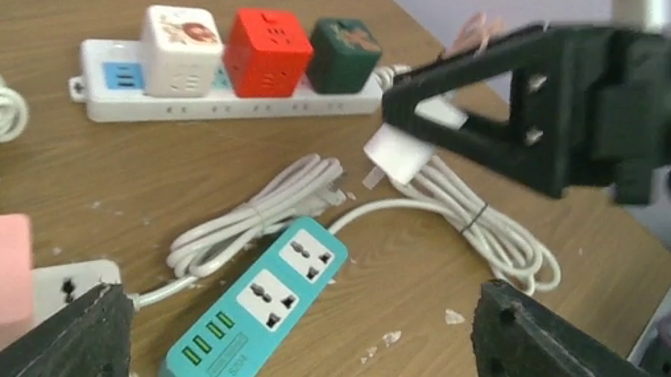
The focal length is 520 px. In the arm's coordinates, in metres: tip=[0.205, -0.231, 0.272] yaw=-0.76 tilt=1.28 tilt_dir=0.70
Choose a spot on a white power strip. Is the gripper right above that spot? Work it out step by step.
White power strip: pixel (108, 85)
Where the gripper would land: below the image
Offset right in the image: about -0.086 m
Offset up in the image: about 0.296 m
Image right, in the arm's axes = (cos(yaw), sin(yaw)) = (cos(-0.76), sin(-0.76)) = (0.725, -0.689)
Image up, in the arm's axes = (-sin(yaw), cos(yaw)) = (0.689, 0.725)
Move = offset right * image right + offset up * image up = -0.086 * (0.725, -0.689) + 0.296 * (0.689, 0.725) = (0.142, 0.274) m
New position = tip + move = (0.205, -0.231) + (0.142, 0.274) = (0.347, 0.043) m
Distance to move = sqrt(0.142^2 + 0.274^2) = 0.309 m
Lined up (within 0.02 m)? 0.309 >= 0.02, so no
